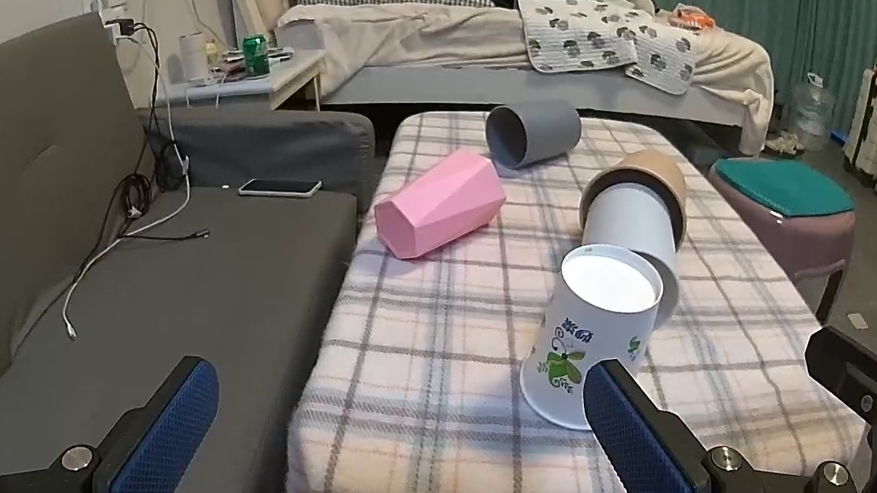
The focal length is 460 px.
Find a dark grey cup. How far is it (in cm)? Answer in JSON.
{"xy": [531, 131], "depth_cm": 46.3}
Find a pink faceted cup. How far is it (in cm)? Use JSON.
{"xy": [439, 212], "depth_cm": 34.0}
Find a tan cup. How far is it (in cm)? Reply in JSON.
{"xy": [657, 172], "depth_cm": 30.0}
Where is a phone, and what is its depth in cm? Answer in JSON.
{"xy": [280, 186], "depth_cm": 92.2}
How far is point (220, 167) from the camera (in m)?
0.94
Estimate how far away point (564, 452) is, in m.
0.21
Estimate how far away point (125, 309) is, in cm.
60.6
